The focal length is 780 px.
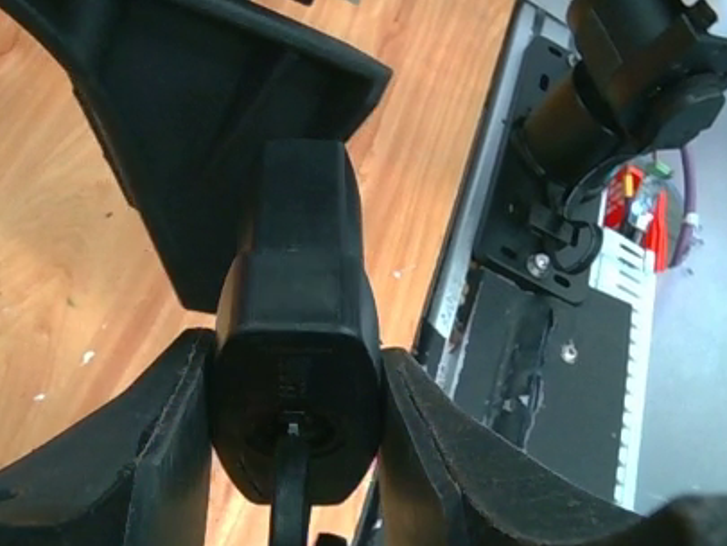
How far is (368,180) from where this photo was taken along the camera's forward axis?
17.06 inches

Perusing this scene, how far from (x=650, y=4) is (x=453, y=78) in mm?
149

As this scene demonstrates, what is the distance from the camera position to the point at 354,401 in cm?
11.9

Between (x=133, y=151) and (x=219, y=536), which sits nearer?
(x=133, y=151)

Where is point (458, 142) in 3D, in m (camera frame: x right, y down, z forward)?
(0.057, -0.079, 0.476)

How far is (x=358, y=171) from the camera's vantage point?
0.433 m

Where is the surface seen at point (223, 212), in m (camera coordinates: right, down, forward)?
(-0.033, -0.014, 0.181)

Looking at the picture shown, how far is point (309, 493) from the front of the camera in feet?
0.416

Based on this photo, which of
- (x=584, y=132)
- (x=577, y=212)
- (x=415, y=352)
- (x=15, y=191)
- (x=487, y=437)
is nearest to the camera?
(x=487, y=437)

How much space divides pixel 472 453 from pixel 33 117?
0.337 m

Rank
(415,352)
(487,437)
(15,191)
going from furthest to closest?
(415,352) → (15,191) → (487,437)

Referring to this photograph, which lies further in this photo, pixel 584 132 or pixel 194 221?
pixel 584 132

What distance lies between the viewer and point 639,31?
377mm

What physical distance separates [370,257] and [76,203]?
0.151m

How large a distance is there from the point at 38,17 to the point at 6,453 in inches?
8.58

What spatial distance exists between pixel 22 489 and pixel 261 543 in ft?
0.872

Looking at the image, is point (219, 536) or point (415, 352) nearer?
point (219, 536)

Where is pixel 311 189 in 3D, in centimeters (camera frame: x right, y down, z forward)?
(-1.0, -1.5, 13.9)

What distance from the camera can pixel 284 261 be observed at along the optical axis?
0.124 m

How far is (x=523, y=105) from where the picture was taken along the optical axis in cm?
50.4

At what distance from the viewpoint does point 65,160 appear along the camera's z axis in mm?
361

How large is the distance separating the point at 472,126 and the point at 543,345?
146 mm

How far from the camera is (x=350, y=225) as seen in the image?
5.23 inches
